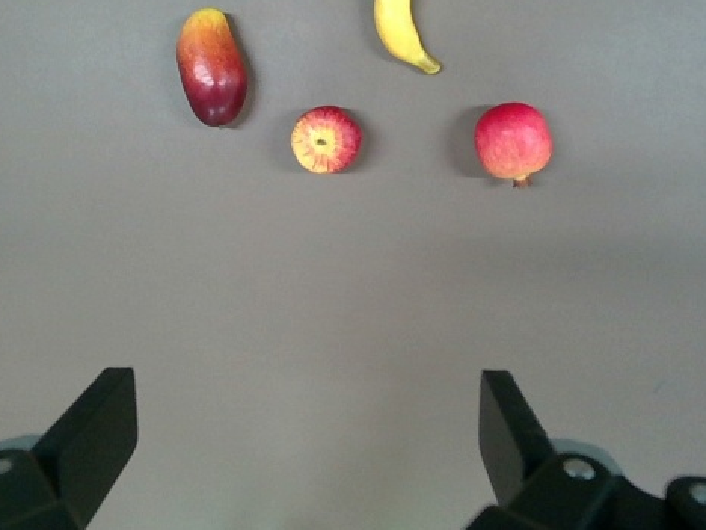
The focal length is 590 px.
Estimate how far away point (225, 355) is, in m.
0.694
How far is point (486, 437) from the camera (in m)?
0.144
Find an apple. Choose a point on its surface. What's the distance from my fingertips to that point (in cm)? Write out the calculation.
Where the fingertips would meet: at (307, 401), depth ≈ 16.4 cm
Apple: at (328, 136), depth ≈ 58.6 cm
Ahead = object depth - fingertip depth = 58.6 - 16.4 = 42.2 cm
Right of the fingertips ≈ -0.6 cm
Down from the fingertips ≈ -10.6 cm
Total distance = √(ahead² + right² + down²) = √(42.2² + (-0.6)² + (-10.6)²) = 43.5 cm
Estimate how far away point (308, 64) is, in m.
0.640
